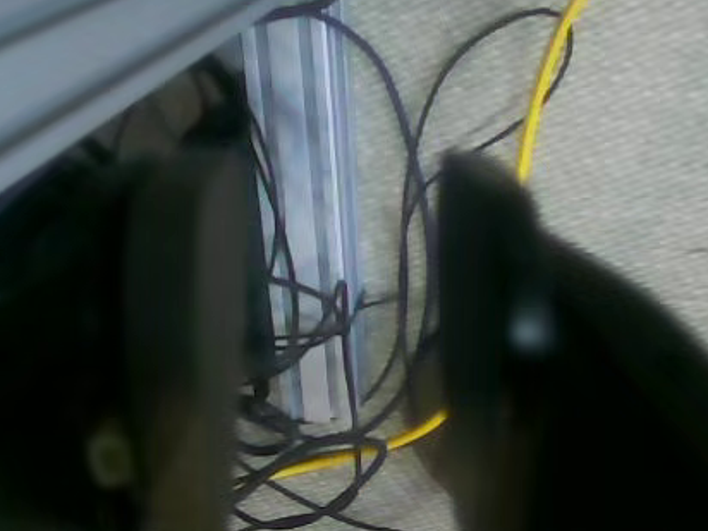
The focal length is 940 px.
Camera-to-point at (583, 24) range? [cm] A rough figure will do. Leave out the unit.
63
Distance of the point at (542, 143) from the lens? [cm] A rough figure will do. Leave out the unit.
67
quick q: the point at (33, 91) farther from cam than the point at (459, 33)? Write 1 for yes and 0 for no.
0
Are the camera and the point at (291, 138) separated by more than 32 cm? Write 1 for yes and 0 for no.
1
Estimate the distance between the camera and the point at (275, 119). [cm] A rough figure will do. Leave out the unit.
68
